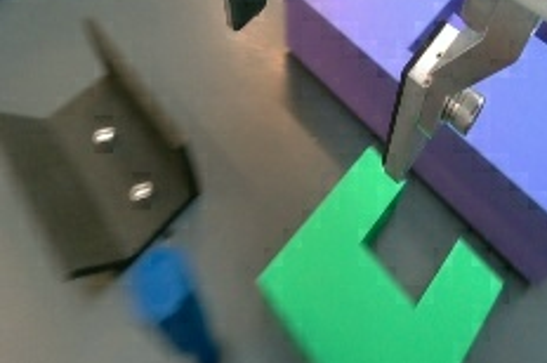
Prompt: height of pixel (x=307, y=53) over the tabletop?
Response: Its height is 1.6 centimetres.

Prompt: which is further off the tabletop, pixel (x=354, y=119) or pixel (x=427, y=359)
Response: Pixel (x=427, y=359) is higher.

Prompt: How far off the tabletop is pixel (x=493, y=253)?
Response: It's 0.0 centimetres up.

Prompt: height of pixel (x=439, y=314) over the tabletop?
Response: Its height is 3.0 centimetres.

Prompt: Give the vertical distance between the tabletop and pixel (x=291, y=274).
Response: Its height is 3.0 centimetres.

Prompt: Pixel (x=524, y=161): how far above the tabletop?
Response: Its height is 5.4 centimetres.

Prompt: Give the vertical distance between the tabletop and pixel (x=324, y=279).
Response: Its height is 2.9 centimetres.

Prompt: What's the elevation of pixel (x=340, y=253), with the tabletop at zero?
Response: It's 3.0 centimetres up.

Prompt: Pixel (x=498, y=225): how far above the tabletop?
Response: It's 2.2 centimetres up.

